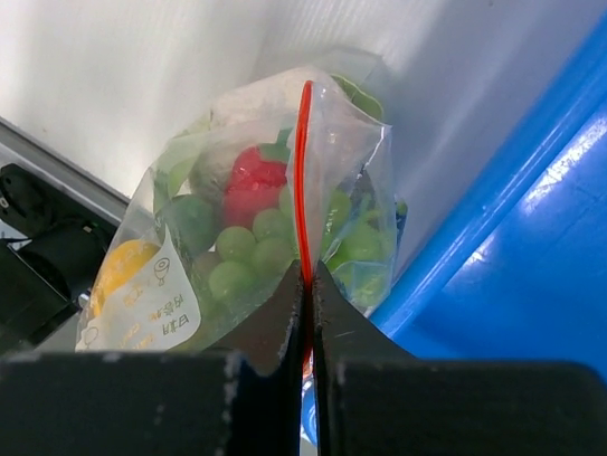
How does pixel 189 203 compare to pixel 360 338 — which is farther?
pixel 189 203

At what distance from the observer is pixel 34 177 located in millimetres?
409

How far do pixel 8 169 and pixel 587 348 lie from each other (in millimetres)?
523

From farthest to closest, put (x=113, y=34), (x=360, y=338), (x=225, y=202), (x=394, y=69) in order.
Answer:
(x=113, y=34) > (x=394, y=69) > (x=225, y=202) > (x=360, y=338)

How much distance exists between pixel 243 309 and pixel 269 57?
0.199 m

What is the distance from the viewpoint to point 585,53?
16.1cm

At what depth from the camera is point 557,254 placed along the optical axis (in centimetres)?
30.9

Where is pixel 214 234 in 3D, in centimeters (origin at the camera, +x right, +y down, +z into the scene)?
(-4.2, 0.3, 20.4)

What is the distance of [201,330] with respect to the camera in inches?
7.20

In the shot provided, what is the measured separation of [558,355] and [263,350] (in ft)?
1.121

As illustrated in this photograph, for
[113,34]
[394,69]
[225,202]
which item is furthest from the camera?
[113,34]

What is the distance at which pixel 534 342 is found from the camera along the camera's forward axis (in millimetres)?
343

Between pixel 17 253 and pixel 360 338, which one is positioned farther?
pixel 17 253

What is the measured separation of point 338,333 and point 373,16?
0.796ft

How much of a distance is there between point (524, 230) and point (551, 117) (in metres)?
0.156

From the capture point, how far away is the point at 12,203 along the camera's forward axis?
424 mm

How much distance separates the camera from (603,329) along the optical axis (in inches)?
12.68

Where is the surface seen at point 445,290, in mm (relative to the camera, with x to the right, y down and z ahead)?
(113, 50, 346)

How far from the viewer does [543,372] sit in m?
0.033

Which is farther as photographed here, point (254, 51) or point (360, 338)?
point (254, 51)

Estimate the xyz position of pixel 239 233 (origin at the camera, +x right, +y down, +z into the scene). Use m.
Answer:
(-0.029, 0.002, 0.200)

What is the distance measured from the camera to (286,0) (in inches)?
11.41

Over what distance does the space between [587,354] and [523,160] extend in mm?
240
